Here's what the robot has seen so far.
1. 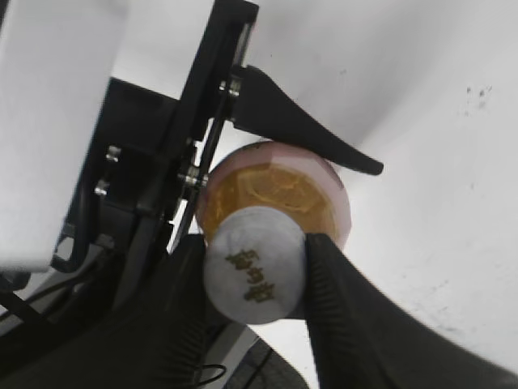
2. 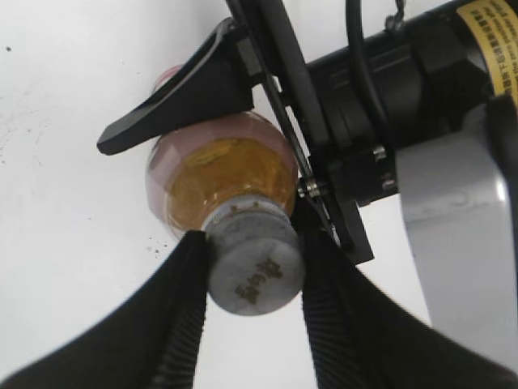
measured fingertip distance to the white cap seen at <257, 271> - 1 cm
